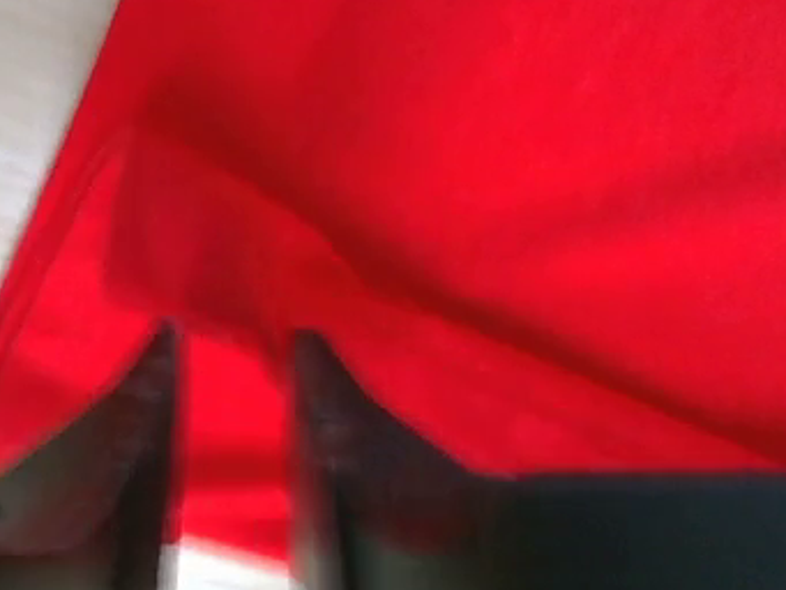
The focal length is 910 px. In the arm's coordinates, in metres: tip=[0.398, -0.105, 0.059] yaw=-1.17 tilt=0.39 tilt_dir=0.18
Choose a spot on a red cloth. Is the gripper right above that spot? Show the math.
Red cloth: at (547, 63)
Spot straight below the gripper: (223, 218)
Error right in the picture ≈ 0.063 m
Error up in the picture ≈ 0.033 m
Picture right, in the arm's axes = (cos(yaw), sin(yaw)) = (cos(-1.17), sin(-1.17)) = (0.390, -0.921)
Picture up, in the arm's axes = (-sin(yaw), cos(yaw)) = (0.921, 0.390)
Move = error right × picture right + error up × picture up = 0.063 × (0.390, -0.921) + 0.033 × (0.921, 0.390) = (0.055, -0.045) m
Goal = tip + move = (0.398, -0.105) + (0.055, -0.045) = (0.453, -0.150) m
Length of the move = √(0.055² + (-0.045)²) = 0.071 m
Lined up (within 0.02 m)? 0.071 ≥ 0.02, so no
